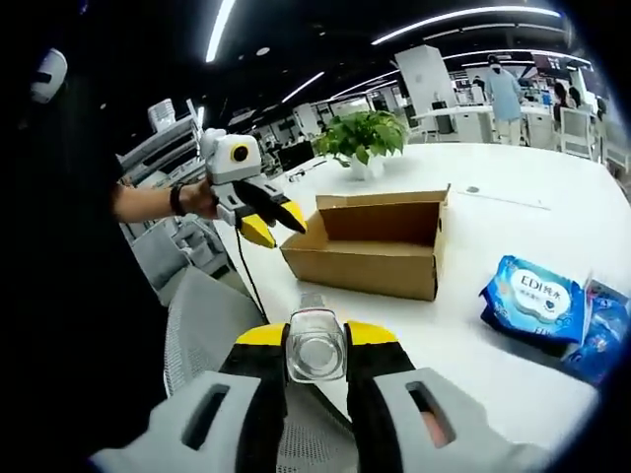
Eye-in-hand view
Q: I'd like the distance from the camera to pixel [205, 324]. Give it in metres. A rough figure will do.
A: Around 0.28m
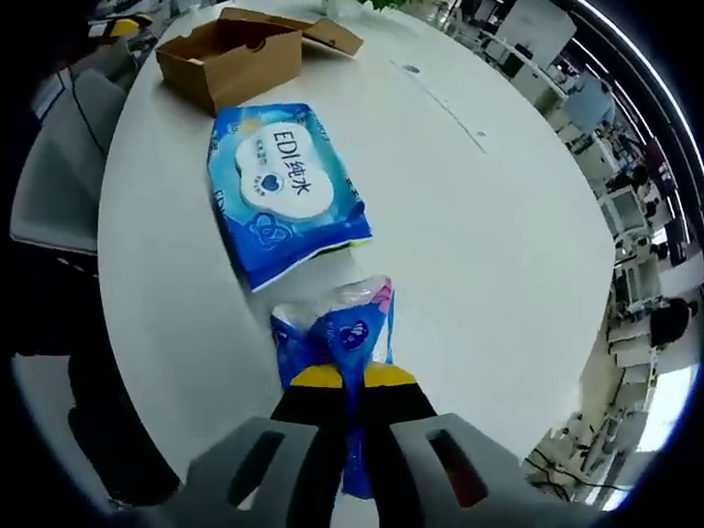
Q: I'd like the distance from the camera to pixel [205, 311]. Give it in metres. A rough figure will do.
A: Around 0.17m
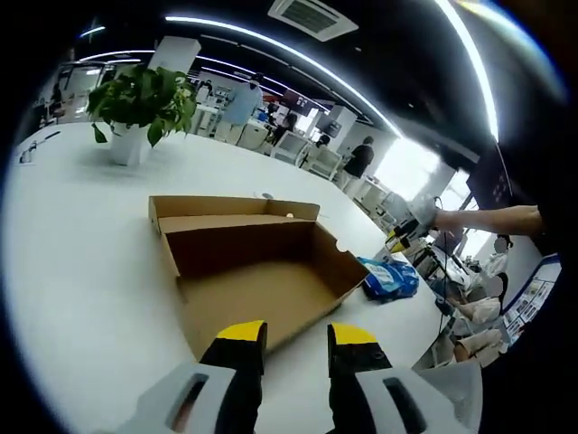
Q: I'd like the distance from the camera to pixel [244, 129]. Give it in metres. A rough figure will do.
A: Around 2.50m
